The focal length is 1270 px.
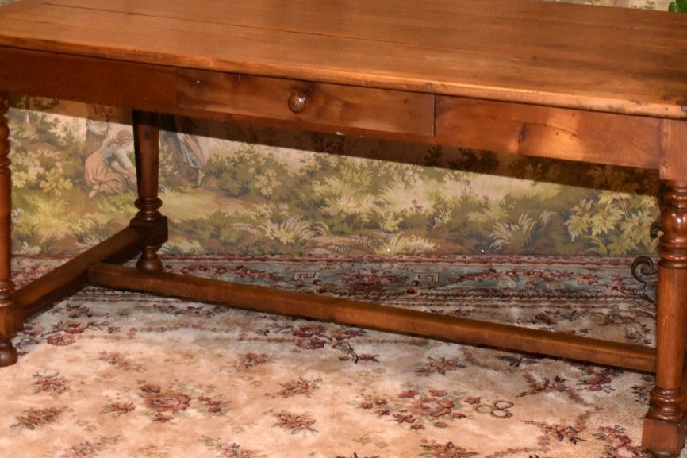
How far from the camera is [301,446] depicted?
127 inches

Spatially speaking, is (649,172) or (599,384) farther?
(649,172)

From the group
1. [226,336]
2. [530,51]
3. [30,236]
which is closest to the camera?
[530,51]

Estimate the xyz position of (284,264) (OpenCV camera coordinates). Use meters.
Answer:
(-0.21, 0.13, 4.49)

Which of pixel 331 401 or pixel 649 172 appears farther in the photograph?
pixel 649 172

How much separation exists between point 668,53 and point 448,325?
970 mm

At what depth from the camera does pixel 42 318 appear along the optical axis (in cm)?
399

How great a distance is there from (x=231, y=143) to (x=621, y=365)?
171cm

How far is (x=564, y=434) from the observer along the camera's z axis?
3.28m

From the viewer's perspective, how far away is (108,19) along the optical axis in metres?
3.46

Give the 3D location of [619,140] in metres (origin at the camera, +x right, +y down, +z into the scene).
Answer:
(0.62, -0.20, 2.82)

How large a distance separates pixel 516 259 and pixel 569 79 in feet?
5.30

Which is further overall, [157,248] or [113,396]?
[157,248]

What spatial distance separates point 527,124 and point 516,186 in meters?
1.54

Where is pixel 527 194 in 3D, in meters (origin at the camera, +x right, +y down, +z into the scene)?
(0.65, -0.12, 4.44)

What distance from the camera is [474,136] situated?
2.97m

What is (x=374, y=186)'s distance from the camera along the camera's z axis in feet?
14.8

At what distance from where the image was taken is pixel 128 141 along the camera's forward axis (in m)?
4.55

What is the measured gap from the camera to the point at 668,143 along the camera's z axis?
2775 millimetres

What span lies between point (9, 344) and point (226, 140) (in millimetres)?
1169

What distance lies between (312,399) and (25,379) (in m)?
0.82

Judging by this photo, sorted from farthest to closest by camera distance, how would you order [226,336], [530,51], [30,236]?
[30,236] > [226,336] > [530,51]

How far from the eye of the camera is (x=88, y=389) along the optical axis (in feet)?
11.6
